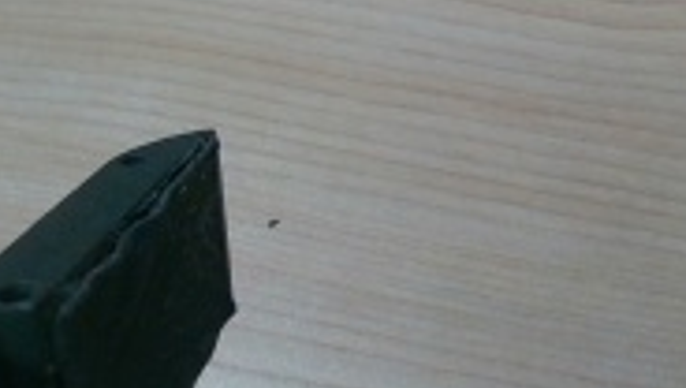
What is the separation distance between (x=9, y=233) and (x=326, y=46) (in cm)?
7.9

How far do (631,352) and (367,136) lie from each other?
7.3cm

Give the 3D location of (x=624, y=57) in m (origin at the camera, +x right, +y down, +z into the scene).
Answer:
(0.065, -0.031, 0.177)

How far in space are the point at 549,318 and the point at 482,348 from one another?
14 millimetres

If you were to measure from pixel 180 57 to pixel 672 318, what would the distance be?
0.130 metres

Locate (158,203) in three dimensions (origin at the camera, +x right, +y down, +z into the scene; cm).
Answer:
(-1.8, 0.1, 8.5)

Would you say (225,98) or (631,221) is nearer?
(631,221)

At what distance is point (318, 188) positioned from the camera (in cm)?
17.5

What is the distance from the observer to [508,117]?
0.574 ft

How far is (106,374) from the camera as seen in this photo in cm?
7.6

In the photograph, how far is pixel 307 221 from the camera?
171 mm

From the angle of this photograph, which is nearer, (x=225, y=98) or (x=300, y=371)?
(x=300, y=371)

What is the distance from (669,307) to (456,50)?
0.257 ft

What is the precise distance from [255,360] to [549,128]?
0.249ft

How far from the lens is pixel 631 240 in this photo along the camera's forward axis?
152 millimetres

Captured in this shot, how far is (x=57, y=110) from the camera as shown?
0.665ft

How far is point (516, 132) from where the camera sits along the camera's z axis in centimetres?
17.3

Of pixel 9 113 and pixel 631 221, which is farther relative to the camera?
pixel 9 113

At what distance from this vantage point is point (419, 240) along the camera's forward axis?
0.163 metres

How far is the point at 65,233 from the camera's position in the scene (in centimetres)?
7.9

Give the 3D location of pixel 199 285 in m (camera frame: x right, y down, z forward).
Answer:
(-0.015, 0.010, 0.095)
